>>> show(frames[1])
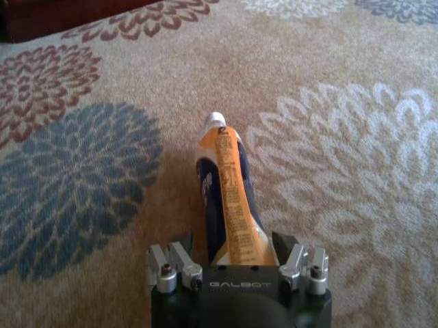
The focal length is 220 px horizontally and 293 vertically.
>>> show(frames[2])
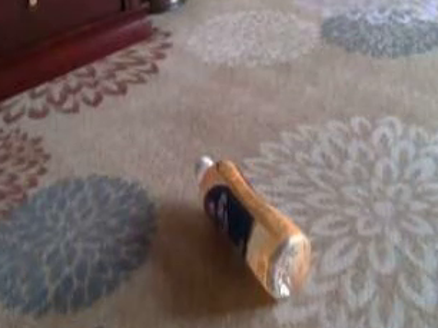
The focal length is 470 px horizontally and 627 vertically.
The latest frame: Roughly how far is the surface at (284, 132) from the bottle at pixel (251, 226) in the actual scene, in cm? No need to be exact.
about 30 cm
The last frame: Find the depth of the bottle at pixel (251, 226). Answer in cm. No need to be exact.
about 54 cm
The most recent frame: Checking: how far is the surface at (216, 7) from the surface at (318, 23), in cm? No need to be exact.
about 30 cm
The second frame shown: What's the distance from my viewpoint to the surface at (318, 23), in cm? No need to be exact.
about 119 cm
